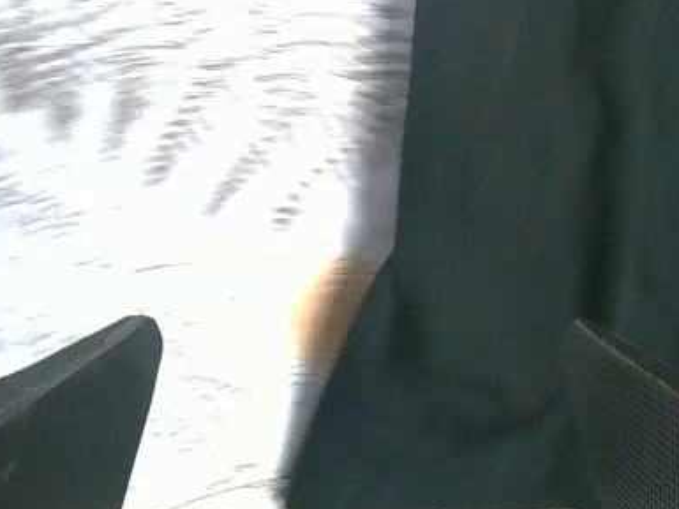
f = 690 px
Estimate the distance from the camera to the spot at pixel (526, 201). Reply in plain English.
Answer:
It's roughly 23.2 cm from the lens.
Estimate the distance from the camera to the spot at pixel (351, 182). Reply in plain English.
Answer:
It's roughly 21.2 cm from the lens.
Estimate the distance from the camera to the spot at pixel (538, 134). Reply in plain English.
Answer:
It's roughly 22.4 cm from the lens.
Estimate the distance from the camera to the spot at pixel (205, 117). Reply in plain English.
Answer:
It's roughly 18.9 cm from the lens.
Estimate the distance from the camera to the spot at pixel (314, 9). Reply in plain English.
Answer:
It's roughly 18.7 cm from the lens.
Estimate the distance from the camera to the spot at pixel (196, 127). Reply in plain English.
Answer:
It's roughly 18.9 cm from the lens.
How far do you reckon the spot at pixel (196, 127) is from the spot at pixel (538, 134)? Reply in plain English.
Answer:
Around 11.0 cm.
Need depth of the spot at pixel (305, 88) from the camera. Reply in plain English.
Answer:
The depth is 19.5 cm.
